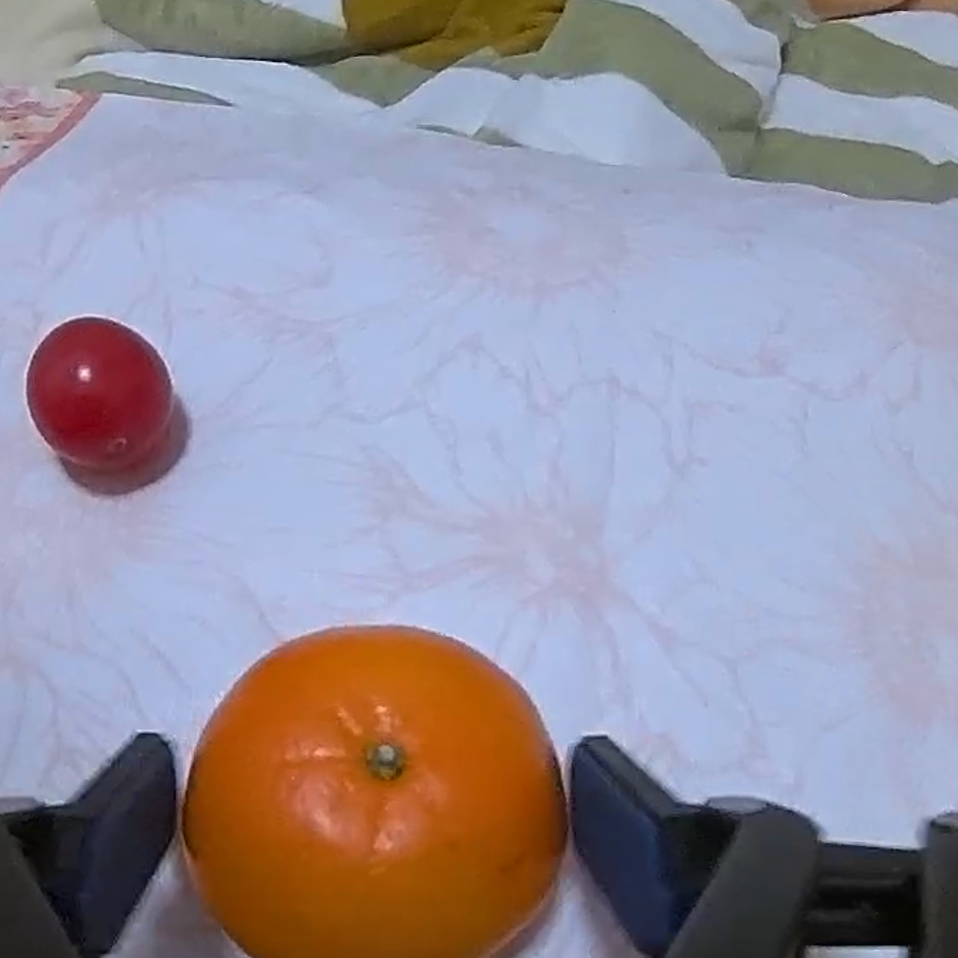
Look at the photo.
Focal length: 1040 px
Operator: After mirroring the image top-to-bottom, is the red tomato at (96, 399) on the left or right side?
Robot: Left
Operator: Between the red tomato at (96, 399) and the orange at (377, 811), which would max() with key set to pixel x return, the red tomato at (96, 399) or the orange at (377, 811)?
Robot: The orange
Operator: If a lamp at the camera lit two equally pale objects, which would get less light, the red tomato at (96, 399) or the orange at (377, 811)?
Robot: The red tomato
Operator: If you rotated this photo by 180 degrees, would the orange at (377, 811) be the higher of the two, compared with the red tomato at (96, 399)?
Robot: Yes
